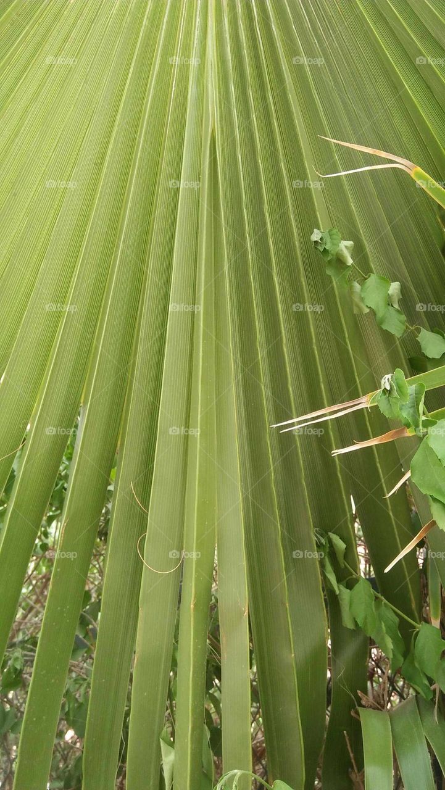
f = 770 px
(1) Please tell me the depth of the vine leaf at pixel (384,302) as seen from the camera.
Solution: 61.1 cm
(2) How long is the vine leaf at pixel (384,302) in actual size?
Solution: 5.5 cm
